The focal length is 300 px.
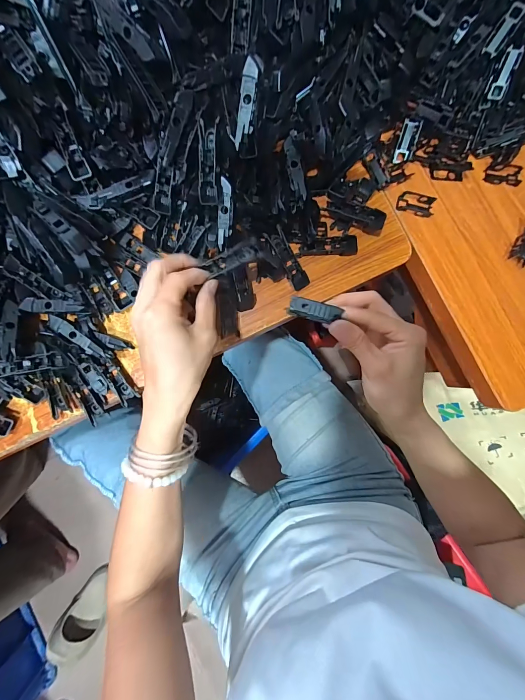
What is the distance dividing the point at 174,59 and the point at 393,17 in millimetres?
211

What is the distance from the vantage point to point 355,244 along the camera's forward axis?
32.9cm

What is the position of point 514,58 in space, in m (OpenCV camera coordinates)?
(0.252, -0.291, 0.296)

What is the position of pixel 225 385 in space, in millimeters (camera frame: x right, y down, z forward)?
(-93, 92, 749)

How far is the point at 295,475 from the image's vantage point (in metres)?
0.438

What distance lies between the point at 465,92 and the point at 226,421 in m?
0.725

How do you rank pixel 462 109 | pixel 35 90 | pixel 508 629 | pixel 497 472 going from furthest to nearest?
pixel 497 472 > pixel 462 109 > pixel 35 90 > pixel 508 629

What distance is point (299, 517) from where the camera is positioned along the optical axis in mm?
360

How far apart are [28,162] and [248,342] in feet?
1.078

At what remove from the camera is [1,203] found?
27.2 cm

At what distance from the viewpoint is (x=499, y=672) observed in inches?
6.55

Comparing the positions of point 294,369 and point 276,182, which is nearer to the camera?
point 276,182

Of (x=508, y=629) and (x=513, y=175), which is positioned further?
(x=513, y=175)

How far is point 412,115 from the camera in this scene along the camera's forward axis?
0.320 metres

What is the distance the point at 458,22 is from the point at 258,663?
582mm

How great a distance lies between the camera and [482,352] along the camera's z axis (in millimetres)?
327

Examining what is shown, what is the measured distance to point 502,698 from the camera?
0.157 m

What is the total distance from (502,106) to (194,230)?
1.227ft

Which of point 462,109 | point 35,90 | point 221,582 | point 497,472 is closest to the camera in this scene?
point 35,90

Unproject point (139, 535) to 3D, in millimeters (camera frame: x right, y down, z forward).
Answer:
(-108, 164, 261)

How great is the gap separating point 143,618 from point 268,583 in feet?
0.404

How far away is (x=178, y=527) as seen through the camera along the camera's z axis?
29.5 cm

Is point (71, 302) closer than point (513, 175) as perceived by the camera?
Yes
